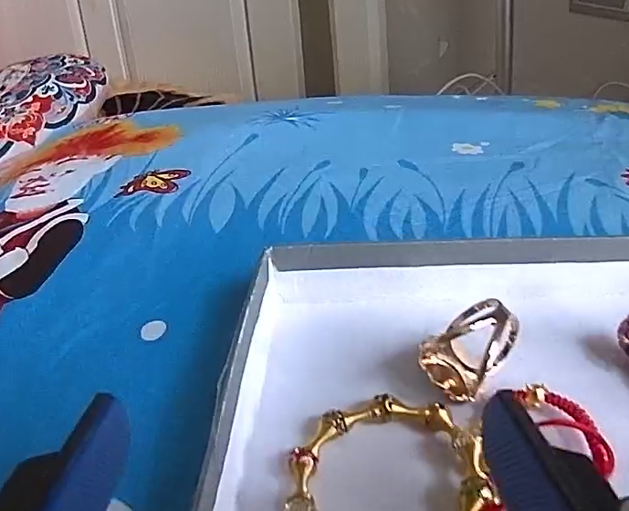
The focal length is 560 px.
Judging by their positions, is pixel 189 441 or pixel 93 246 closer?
pixel 189 441

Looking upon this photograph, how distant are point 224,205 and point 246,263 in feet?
0.198

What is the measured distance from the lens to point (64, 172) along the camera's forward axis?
37.8cm

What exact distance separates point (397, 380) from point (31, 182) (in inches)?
12.00

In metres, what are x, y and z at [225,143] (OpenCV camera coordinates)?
(-0.062, -0.078, 0.387)

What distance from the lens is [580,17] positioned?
26.03 inches

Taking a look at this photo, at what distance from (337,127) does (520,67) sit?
0.468 meters

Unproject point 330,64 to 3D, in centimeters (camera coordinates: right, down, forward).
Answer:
(2.4, -27.9, 79.0)

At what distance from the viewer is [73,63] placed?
0.700 meters

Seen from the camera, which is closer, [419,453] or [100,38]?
[419,453]

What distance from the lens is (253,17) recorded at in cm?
77.1

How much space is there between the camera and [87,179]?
366 millimetres

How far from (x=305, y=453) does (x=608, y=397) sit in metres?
0.117

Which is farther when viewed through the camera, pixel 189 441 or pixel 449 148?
pixel 449 148

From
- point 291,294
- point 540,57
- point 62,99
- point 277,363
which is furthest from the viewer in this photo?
point 540,57

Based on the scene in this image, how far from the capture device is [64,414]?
0.213m

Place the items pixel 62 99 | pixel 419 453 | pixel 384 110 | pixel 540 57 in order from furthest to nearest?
pixel 540 57 > pixel 62 99 > pixel 384 110 > pixel 419 453

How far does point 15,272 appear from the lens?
29.5 centimetres

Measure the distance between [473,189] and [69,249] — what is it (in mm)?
241

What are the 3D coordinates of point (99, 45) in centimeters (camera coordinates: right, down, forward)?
(-36.7, -36.2, 87.1)

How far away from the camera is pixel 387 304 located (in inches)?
9.35

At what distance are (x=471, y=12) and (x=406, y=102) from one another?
1.251ft

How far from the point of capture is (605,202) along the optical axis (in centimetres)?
30.5
